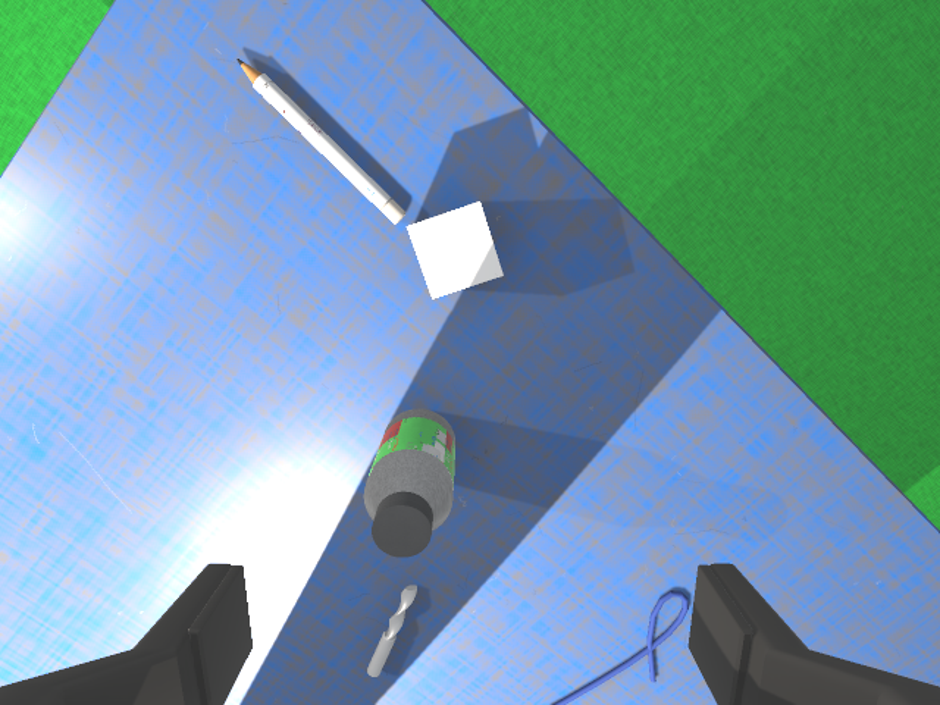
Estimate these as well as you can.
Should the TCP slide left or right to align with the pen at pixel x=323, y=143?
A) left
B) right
A
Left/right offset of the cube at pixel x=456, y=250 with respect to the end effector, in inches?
left 0.3 inches
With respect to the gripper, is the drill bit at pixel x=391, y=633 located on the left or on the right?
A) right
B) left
B
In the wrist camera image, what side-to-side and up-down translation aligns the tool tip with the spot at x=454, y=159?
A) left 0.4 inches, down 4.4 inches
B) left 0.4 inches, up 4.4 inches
B
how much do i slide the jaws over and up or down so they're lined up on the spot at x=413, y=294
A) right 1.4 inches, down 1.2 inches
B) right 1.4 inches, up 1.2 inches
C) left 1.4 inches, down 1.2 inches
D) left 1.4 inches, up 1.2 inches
D
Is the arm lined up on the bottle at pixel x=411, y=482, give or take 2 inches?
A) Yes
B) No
B
